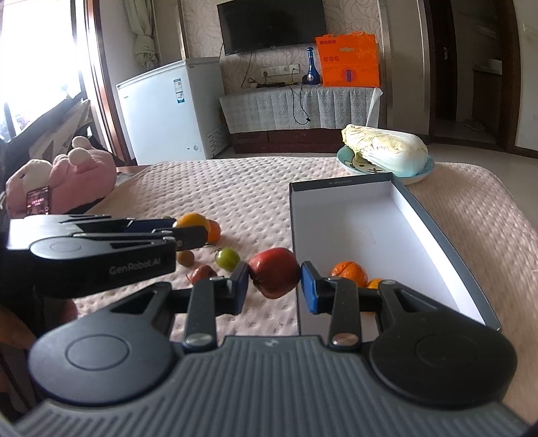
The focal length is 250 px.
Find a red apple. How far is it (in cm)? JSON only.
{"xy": [274, 272], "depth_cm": 13.8}
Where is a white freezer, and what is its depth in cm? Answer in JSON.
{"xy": [168, 111], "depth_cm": 178.5}
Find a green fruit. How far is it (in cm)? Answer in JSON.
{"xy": [228, 259], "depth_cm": 29.5}
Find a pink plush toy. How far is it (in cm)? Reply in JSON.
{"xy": [64, 171], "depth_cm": 46.4}
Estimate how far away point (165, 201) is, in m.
0.497
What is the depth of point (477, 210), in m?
0.318
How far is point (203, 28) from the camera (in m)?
1.904
